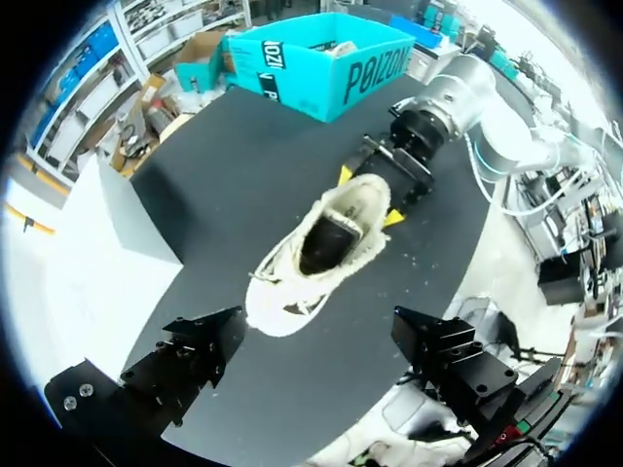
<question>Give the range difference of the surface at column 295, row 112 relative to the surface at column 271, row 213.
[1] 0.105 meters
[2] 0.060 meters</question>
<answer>[2]</answer>
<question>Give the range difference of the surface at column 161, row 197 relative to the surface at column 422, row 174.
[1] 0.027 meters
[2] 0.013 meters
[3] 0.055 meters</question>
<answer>[3]</answer>
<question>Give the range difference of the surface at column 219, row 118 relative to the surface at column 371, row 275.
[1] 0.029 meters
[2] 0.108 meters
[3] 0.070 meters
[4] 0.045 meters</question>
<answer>[3]</answer>
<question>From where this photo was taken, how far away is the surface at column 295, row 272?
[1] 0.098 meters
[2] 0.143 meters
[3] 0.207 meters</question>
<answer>[3]</answer>
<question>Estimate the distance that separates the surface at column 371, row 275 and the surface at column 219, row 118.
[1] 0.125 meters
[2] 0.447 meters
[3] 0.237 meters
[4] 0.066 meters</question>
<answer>[2]</answer>
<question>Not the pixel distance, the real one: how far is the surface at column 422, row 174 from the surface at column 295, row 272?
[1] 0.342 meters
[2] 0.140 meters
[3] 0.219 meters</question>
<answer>[3]</answer>
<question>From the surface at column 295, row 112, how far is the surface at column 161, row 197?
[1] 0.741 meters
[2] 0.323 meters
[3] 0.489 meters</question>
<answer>[2]</answer>
